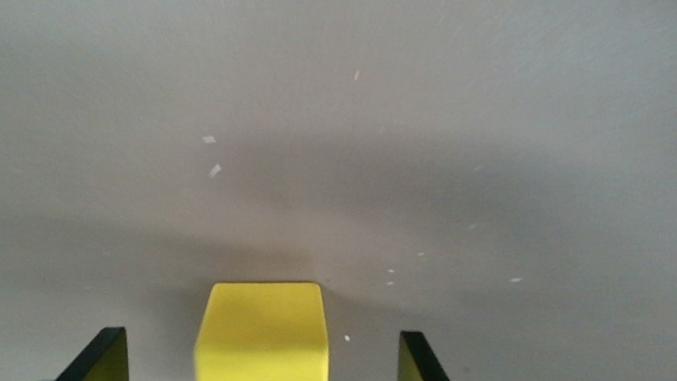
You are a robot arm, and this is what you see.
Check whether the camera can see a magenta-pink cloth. Nope
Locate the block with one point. [262, 362]
